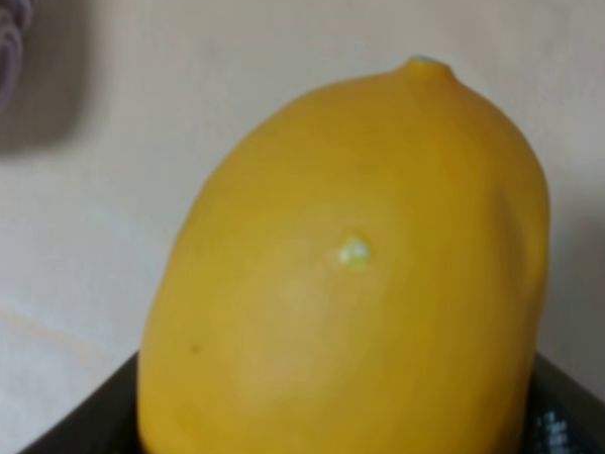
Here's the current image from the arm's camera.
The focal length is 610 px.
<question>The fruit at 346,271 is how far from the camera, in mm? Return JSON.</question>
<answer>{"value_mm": 75}</answer>
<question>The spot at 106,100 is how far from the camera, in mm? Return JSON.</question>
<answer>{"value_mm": 271}</answer>
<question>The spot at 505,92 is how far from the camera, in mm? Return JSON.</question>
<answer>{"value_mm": 242}</answer>
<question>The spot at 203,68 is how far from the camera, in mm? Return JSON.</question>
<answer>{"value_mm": 261}</answer>
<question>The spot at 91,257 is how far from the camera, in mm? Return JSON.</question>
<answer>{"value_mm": 287}</answer>
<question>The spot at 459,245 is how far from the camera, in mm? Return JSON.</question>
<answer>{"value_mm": 77}</answer>
